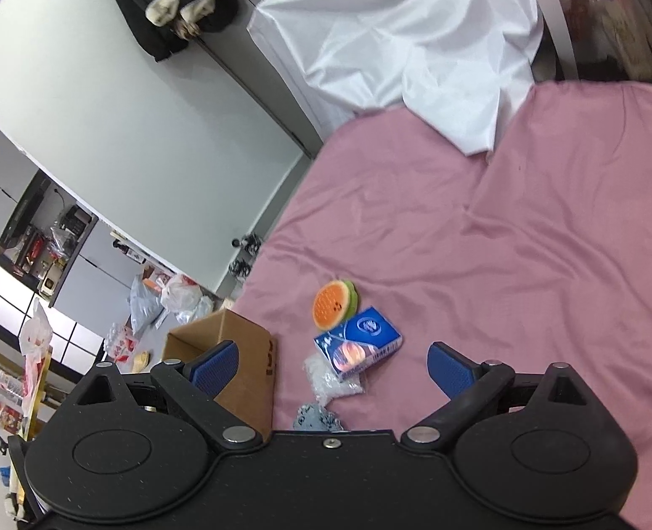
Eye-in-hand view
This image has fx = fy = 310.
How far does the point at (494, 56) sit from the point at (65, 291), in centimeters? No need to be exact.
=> 281 cm
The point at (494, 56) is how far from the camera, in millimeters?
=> 425 mm
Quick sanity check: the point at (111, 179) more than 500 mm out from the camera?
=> yep
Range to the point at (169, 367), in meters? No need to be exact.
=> 0.08 m
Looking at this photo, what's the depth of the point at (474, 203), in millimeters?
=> 318 mm
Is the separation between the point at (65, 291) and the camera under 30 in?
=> nope
